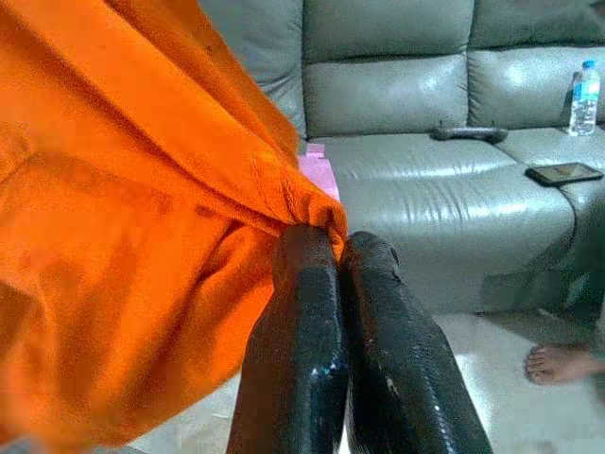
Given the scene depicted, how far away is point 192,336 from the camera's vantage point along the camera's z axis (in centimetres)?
11.1

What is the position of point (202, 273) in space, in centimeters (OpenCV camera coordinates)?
(-2.9, 1.4, 11.1)

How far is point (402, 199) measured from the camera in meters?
0.845

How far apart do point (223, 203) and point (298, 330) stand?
0.055 metres

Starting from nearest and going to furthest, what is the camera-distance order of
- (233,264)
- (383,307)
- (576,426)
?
1. (383,307)
2. (233,264)
3. (576,426)

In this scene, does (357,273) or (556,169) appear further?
(556,169)

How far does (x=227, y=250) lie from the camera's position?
0.110 meters

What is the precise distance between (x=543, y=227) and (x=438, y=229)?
22.3 centimetres

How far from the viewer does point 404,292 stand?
0.229 ft

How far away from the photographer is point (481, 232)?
32.51 inches

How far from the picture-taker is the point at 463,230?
0.826m

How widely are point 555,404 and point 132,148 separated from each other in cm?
104.1

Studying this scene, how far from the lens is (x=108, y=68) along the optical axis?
3.83 inches

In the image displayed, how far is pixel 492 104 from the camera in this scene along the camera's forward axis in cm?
108.4

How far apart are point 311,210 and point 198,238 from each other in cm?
3.9

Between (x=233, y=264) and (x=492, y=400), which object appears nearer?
(x=233, y=264)

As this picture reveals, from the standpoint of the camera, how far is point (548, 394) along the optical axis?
2.804 ft

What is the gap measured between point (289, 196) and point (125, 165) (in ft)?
0.178

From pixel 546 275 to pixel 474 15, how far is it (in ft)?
2.249

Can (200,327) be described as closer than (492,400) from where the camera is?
Yes

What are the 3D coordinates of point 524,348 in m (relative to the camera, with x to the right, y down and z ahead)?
(0.545, 0.307, 0.937)

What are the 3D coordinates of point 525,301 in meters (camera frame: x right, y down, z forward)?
(0.557, 0.193, 0.954)

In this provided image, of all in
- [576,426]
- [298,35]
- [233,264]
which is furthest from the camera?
[298,35]
